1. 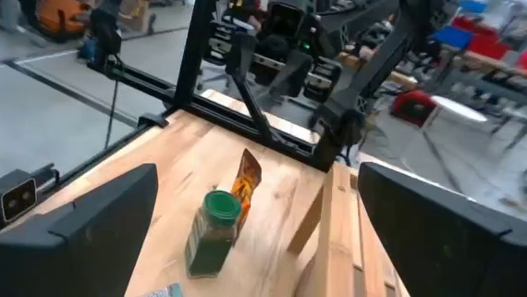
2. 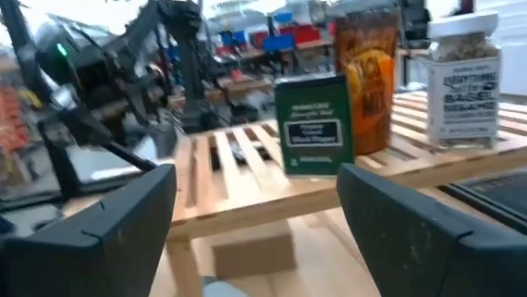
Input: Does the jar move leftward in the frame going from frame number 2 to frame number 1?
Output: Yes
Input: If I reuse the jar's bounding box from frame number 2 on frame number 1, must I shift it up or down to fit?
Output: Down
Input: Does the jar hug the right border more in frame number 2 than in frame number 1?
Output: Yes
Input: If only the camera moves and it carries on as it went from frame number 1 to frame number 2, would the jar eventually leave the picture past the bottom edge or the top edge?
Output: The top edge
